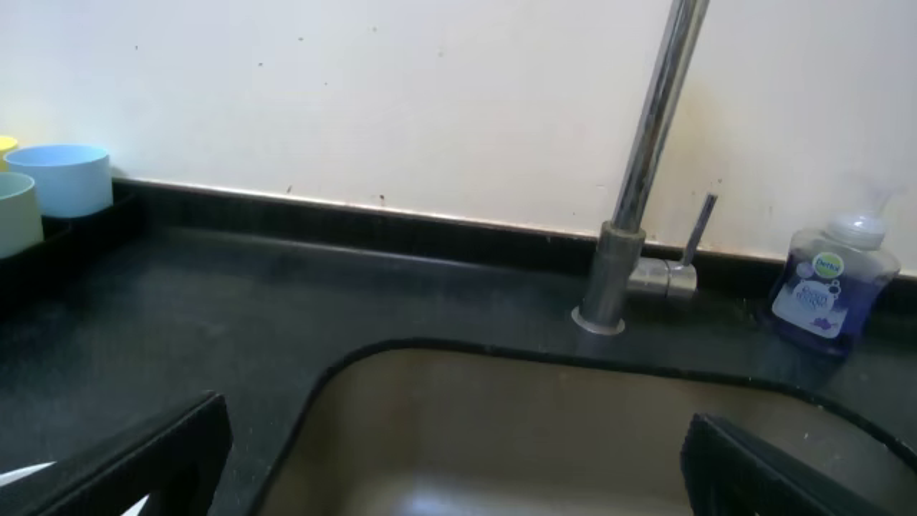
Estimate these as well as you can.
Comparing distances from the fingertips to the white cup seen at (23,209) and to the faucet, the shorter one belongs to the faucet.
